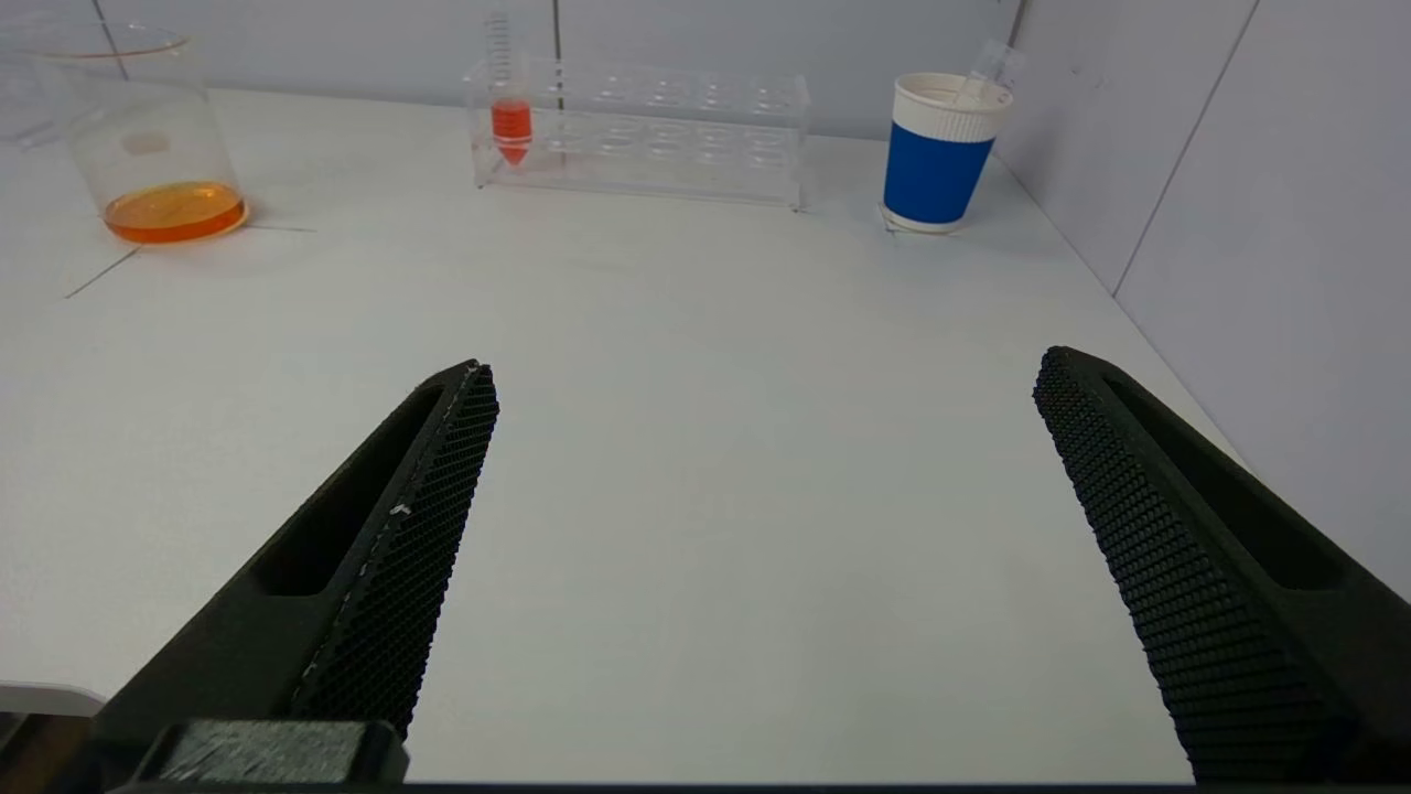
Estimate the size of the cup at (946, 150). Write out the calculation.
True span: about 11.1 cm
Edge pixels: (938, 233), (955, 75)
Span in pixels = sqrt((955 - 938)^2 + (233 - 75)^2) = 159 px
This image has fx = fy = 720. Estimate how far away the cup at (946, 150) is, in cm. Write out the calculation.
Distance = focal length * true span / span in pixels = 720 * 11.1 / 159 = 50.3 cm
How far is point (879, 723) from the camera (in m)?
0.224
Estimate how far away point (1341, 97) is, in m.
0.301
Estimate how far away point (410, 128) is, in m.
0.603
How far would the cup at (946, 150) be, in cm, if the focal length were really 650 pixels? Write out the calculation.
Distance = focal length * true span / span in pixels = 650 * 11.1 / 159 = 45.4 cm
